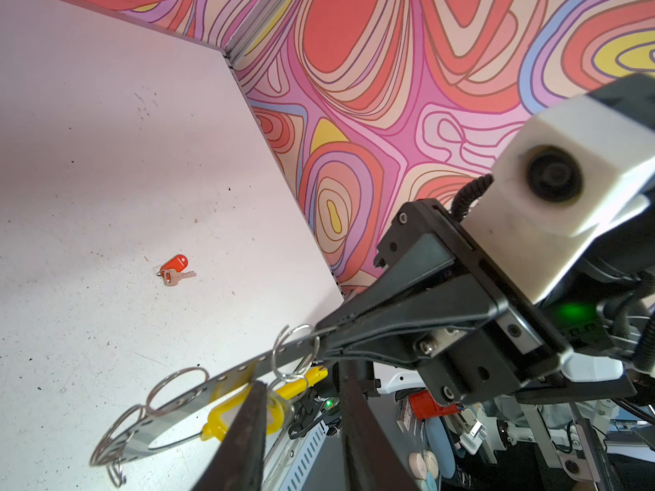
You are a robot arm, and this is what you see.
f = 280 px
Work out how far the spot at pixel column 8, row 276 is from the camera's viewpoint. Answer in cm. The depth is 26.1 cm.
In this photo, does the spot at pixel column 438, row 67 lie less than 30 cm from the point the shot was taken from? No
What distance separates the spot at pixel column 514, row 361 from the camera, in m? 0.145 m.
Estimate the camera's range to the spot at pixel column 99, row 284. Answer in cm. The camera is 32.3 cm from the spot at pixel column 99, row 284.
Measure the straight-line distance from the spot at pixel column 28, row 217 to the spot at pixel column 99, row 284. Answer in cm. Around 10.2 cm.
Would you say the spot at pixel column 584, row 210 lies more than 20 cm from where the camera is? No
